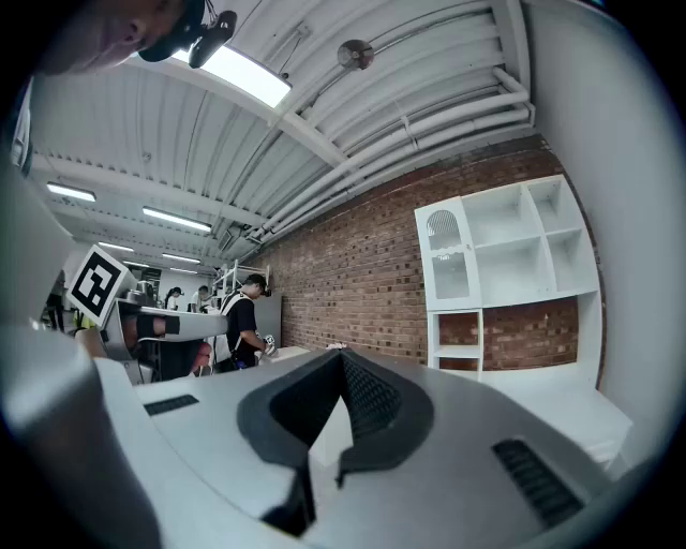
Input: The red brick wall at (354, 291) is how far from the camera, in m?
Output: 1.56 m
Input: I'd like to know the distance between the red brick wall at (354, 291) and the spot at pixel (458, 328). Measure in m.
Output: 0.95 m
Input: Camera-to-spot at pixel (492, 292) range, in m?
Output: 0.77 m
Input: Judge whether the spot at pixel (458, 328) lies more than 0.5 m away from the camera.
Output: yes
